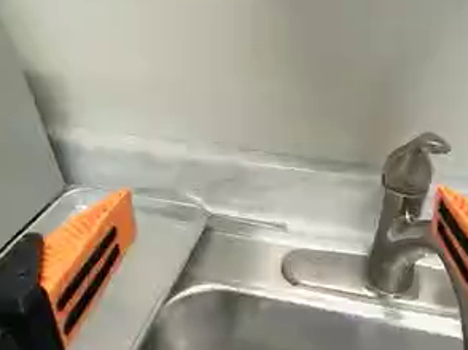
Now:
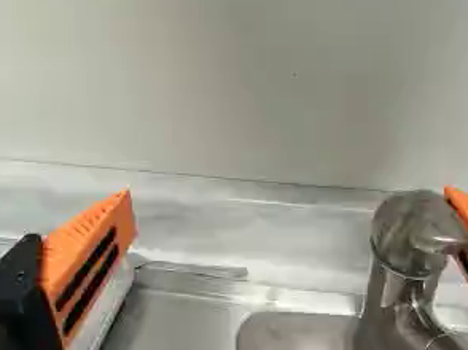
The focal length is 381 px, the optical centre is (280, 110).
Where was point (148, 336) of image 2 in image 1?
[218, 259]
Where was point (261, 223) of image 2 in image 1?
[302, 186]
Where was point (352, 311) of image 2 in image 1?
[365, 252]
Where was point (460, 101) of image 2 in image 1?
[444, 100]
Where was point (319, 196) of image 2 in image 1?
[345, 167]
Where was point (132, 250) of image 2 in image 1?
[203, 205]
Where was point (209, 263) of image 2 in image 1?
[260, 216]
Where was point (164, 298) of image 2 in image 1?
[227, 237]
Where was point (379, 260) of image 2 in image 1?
[386, 187]
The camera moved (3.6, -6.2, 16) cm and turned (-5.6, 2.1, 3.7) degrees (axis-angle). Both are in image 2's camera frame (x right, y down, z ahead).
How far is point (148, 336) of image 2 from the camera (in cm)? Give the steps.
In image 1: (218, 259)
Lens distortion: small
With the camera's turn undone = (218, 259) rotated by (5.6, -2.1, -3.7) degrees = (214, 222)
Parallax in y = 222 - 336 = -114 px
Pixels from centre = 222 - 110 = 112 px
Depth = (focal length * move down - pixels from centre * move ahead) / parallax = (381 * (-6.2) - 112 * 16) / (-114) = (-2362.2 - 1792) / (-114) = -4154.2 / (-114) = 36.4 cm
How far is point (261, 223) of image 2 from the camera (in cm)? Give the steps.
In image 1: (302, 186)
Lens distortion: small
With the camera's turn undone = (302, 186) rotated by (5.6, -2.1, -3.7) degrees = (291, 147)
Parallax in y = 147 - 223 = -76 px
Pixels from centre = 147 - 110 = 37 px
Depth = (focal length * move down - pixels from centre * move ahead) / parallax = (381 * (-6.2) - 37 * 16) / (-76) = (-2362.2 - 592) / (-76) = -2954.2 / (-76) = 38.9 cm
